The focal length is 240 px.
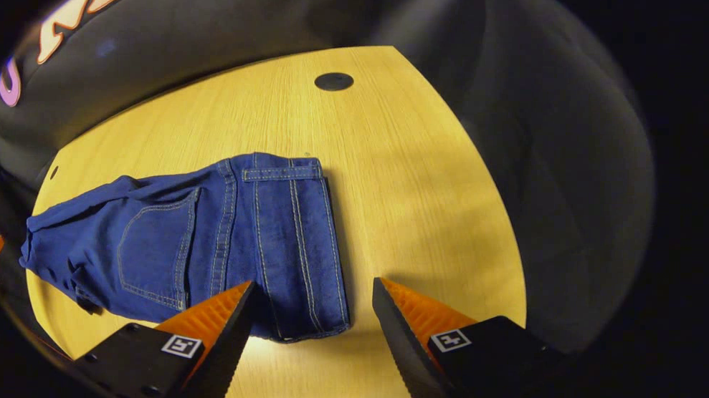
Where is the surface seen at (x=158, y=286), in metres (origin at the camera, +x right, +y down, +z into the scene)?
(-0.164, 0.091, 0.131)

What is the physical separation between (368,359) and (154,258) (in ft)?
0.699

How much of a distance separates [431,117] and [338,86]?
0.135 m

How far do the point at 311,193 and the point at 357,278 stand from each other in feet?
0.283

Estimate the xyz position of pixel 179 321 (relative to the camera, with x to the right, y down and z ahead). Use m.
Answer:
(-0.082, 0.072, 0.073)

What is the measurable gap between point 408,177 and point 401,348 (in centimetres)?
17.1

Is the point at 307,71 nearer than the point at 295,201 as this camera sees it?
No

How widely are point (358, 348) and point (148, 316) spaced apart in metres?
0.197

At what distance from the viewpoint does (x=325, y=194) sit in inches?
7.35

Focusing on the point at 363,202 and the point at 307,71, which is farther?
the point at 307,71

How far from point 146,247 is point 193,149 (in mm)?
150

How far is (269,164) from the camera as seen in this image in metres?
0.187

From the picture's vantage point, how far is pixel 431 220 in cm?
19.9

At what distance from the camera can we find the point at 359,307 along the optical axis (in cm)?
16.1

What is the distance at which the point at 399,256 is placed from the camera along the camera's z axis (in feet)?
0.599

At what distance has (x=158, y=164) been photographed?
0.712 feet

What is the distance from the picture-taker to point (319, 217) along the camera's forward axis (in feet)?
0.584

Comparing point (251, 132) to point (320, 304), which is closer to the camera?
point (320, 304)

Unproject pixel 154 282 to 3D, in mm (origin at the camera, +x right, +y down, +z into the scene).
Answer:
(-171, 89, 132)

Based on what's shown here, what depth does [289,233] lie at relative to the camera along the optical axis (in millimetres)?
165

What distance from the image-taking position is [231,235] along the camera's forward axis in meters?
0.163
